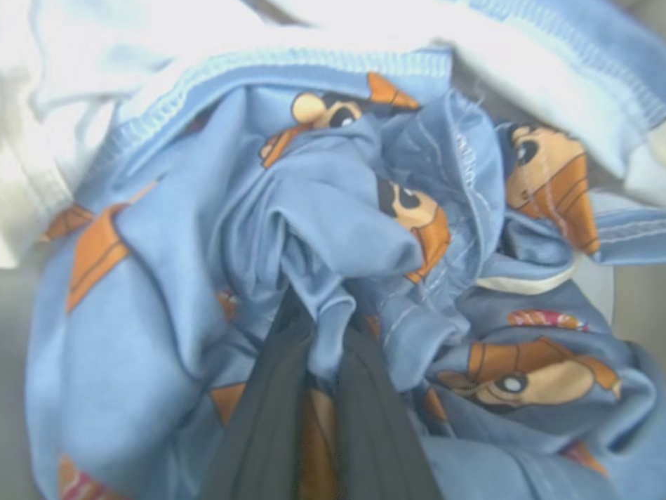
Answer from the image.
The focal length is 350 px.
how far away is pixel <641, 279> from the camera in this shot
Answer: 25.7 cm
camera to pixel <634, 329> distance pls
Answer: 25.4 cm
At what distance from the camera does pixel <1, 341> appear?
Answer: 14.8 cm
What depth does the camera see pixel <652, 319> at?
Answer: 24.9 cm
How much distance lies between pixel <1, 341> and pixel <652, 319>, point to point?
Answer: 39.1 cm
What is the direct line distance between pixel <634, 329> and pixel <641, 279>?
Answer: 3.8 cm
